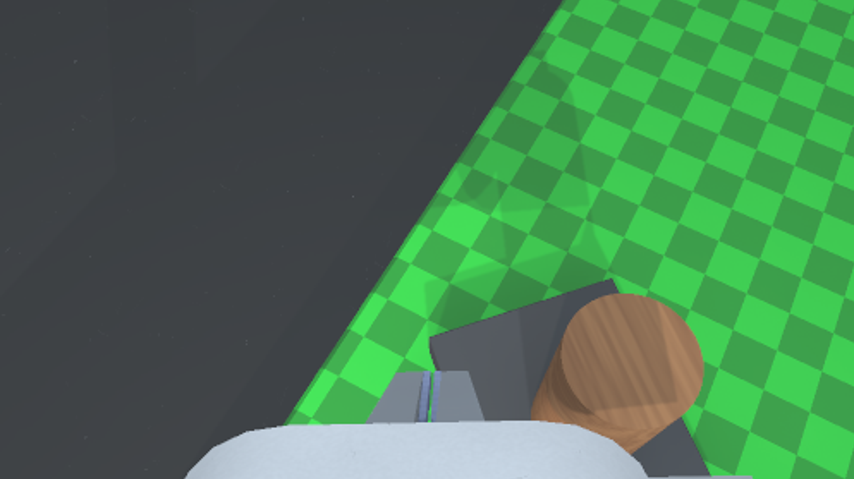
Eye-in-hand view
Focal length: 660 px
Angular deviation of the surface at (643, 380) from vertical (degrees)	90°
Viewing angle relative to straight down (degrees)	29°
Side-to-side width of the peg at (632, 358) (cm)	3.3 cm
